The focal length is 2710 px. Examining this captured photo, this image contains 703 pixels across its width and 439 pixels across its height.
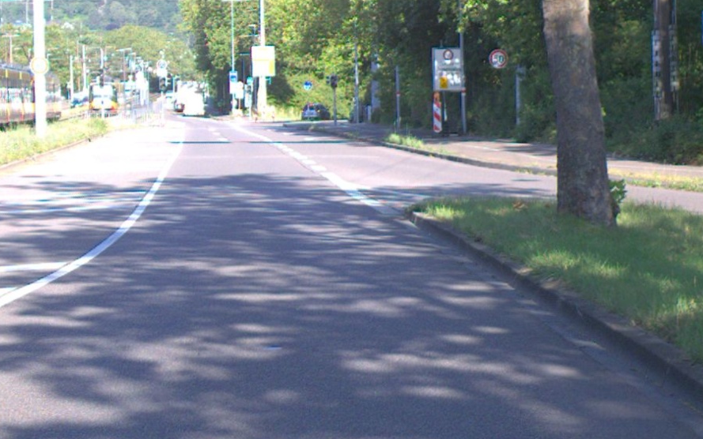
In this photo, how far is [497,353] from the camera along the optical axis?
16665mm

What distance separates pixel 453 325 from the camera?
61.1ft

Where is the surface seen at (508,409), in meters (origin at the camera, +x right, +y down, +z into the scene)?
(0.79, 0.95, 13.68)

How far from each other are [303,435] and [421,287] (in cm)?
993

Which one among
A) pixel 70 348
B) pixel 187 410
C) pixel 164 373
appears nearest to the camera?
pixel 187 410

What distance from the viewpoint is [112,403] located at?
1385 centimetres

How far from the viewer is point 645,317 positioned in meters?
17.4

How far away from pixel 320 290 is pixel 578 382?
7.22 m

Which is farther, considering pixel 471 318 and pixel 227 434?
pixel 471 318

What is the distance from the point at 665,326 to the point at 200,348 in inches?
114

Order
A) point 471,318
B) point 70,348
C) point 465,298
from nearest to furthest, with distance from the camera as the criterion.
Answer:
point 70,348, point 471,318, point 465,298

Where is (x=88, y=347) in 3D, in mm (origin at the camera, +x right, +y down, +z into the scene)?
(-1652, 796, 17029)

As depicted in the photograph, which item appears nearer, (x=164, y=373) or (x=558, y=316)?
(x=164, y=373)

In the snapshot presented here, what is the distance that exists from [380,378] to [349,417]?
200 centimetres

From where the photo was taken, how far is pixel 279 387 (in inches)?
579

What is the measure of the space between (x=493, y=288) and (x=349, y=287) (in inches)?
47.3

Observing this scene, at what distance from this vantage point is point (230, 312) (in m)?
19.9

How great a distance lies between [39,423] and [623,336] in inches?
204

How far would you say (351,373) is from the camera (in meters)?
15.5

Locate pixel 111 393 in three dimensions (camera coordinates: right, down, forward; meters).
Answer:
(-1.26, 0.91, 14.25)

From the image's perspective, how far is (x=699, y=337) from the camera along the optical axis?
15304mm

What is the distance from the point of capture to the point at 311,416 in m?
13.3

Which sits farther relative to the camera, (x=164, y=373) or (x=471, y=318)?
(x=471, y=318)
